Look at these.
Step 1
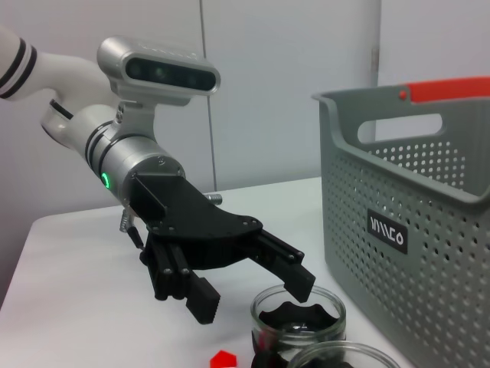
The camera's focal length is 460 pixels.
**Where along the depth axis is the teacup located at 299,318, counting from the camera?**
About 39.6 centimeters.

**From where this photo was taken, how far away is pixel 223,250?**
About 34.9 centimeters.

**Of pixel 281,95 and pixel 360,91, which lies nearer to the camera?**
Pixel 360,91.

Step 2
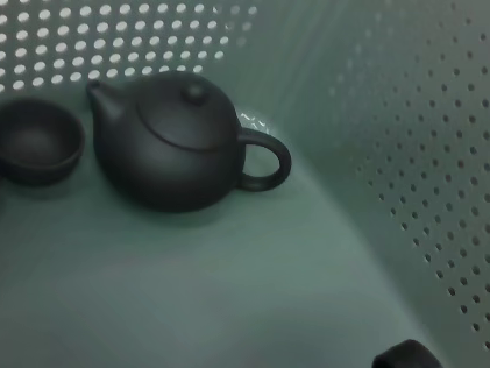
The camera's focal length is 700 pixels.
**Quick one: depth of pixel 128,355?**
About 30.5 centimeters.

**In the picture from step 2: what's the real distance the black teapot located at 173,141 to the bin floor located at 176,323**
About 8.7 centimeters.

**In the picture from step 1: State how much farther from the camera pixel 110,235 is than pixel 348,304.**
About 19.8 centimeters.

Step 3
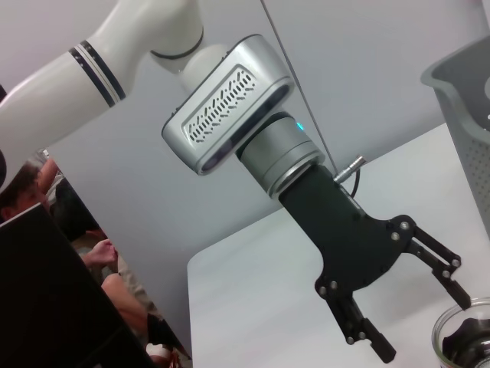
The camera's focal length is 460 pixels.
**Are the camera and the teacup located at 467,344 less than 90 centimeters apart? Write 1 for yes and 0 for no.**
1

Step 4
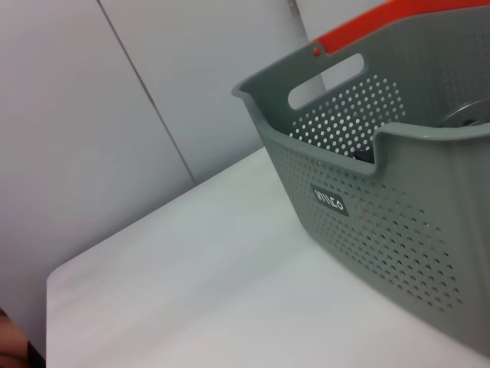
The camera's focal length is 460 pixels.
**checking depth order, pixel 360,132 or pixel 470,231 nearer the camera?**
Pixel 470,231.

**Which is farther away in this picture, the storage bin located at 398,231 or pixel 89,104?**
Pixel 89,104.

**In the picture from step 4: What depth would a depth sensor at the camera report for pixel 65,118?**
About 75.3 centimeters.

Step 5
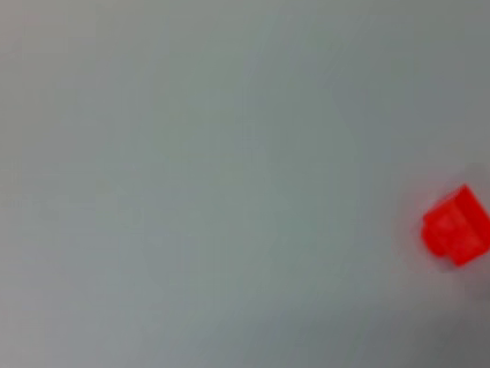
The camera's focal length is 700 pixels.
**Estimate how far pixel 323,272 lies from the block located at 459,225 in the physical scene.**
About 3.7 centimeters.

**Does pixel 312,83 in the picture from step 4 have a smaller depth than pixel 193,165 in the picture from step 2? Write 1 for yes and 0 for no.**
0

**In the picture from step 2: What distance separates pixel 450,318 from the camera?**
About 35.3 centimeters.

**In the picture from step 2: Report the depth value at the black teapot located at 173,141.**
About 34.1 centimeters.

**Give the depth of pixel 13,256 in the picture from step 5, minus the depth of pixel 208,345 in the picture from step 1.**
-22.4 centimeters.

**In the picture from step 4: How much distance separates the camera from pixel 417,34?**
About 56.0 centimeters.

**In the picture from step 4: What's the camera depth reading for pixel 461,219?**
About 26.9 centimeters.

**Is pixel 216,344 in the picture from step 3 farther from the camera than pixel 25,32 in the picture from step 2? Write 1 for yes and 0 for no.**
1

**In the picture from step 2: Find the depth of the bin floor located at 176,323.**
About 32.2 centimeters.

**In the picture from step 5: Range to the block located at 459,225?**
About 17.4 centimeters.

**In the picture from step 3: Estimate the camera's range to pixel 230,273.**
About 67.7 centimeters.

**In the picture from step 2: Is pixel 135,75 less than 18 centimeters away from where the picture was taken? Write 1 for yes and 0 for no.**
0

